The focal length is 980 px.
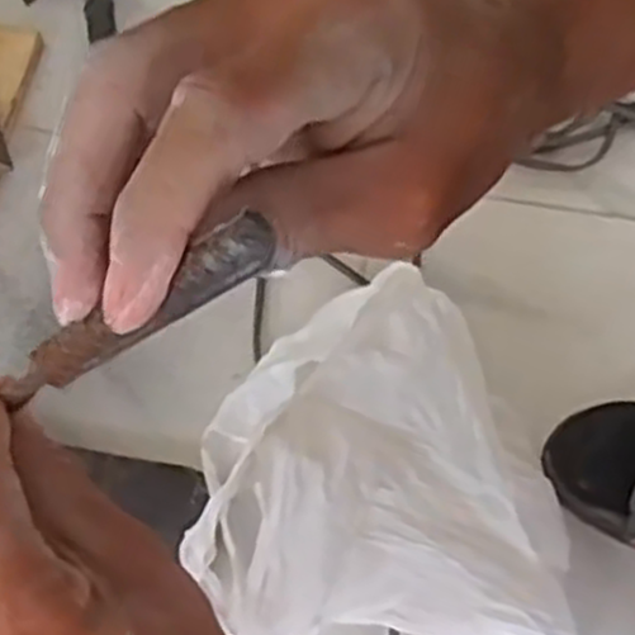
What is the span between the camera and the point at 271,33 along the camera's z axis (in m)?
0.21

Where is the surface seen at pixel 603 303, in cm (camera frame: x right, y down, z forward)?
(21.3, -0.9, 78.4)

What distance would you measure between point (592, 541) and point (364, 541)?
0.658 ft

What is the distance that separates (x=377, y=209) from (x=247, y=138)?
45 millimetres

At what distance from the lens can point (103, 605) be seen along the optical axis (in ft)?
0.76

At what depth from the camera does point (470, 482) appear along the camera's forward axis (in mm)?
607

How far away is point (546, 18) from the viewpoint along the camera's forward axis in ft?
0.86

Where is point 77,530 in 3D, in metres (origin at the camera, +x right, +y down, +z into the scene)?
(-0.064, 0.057, 0.252)

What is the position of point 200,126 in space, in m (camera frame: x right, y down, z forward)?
(-0.024, -0.038, 0.196)

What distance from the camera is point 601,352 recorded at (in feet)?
2.55

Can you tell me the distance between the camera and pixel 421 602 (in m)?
0.61

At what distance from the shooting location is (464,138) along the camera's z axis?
0.24 m

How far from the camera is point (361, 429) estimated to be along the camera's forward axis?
0.60m

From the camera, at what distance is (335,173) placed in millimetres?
229

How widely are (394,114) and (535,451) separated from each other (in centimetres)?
51.2
